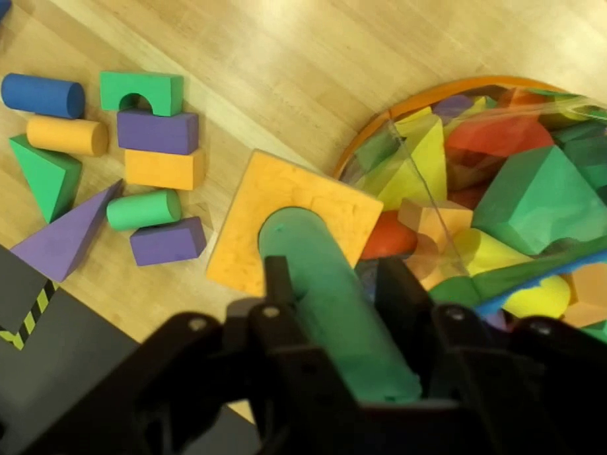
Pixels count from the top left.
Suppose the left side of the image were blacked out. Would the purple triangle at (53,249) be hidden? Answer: yes
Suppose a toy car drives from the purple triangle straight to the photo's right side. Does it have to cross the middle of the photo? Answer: yes
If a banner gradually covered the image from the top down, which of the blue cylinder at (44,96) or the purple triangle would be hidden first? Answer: the blue cylinder
